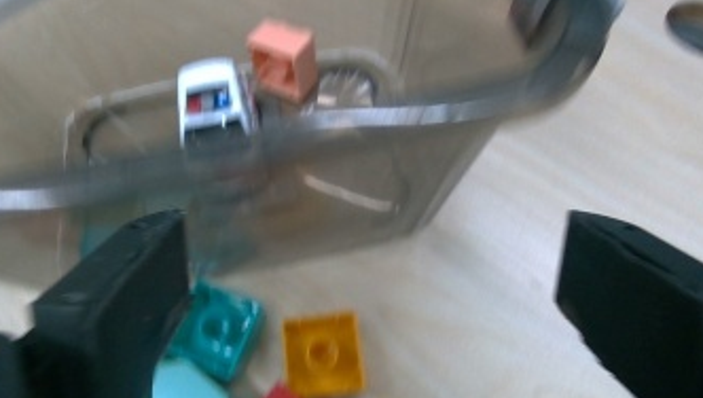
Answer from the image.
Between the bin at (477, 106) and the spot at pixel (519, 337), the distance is 14 centimetres.
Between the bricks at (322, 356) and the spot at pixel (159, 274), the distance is 13 centimetres.
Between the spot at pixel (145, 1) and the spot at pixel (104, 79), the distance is 7 centimetres.
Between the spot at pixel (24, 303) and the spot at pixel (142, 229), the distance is 19 centimetres.
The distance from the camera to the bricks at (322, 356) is 19 centimetres.
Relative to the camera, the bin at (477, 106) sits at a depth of 11 centimetres.
